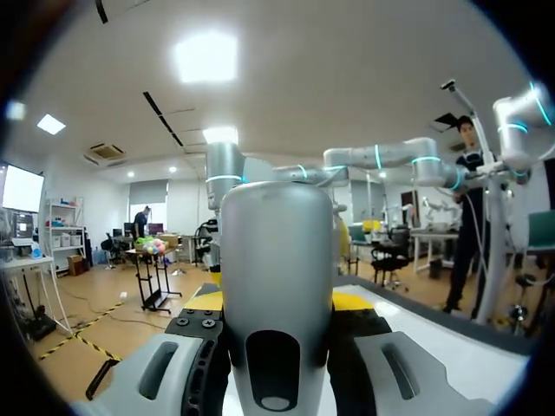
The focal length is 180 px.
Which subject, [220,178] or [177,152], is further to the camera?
[177,152]

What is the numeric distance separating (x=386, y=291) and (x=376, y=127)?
3160mm

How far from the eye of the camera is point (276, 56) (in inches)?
52.79

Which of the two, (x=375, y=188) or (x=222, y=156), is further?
(x=375, y=188)

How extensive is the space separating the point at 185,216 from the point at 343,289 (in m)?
4.872

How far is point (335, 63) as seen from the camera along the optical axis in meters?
1.405

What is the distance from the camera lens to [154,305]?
162.6 centimetres

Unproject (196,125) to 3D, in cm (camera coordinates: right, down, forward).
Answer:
(-138.9, -145.7, 250.9)

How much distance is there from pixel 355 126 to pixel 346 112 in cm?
48.7

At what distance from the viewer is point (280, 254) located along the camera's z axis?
6.6 centimetres

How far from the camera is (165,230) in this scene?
14.097 ft

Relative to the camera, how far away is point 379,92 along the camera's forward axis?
176.2 cm

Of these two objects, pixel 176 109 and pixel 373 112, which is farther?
pixel 373 112

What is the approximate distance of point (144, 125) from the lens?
206.2 cm

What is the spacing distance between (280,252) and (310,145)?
3862 millimetres

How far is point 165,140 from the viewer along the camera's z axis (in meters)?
2.765

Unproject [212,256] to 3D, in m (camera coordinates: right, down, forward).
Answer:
(-0.187, 0.114, 0.460)

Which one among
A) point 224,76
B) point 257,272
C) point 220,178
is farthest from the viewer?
point 224,76

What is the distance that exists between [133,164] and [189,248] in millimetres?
2643

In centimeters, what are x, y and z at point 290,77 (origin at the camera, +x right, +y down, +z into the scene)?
(9.6, -157.5, 168.1)

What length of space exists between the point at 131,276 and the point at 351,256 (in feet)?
13.887

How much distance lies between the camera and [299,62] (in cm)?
143.4

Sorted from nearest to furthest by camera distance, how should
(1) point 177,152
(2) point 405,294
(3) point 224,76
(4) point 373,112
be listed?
1. (3) point 224,76
2. (2) point 405,294
3. (4) point 373,112
4. (1) point 177,152
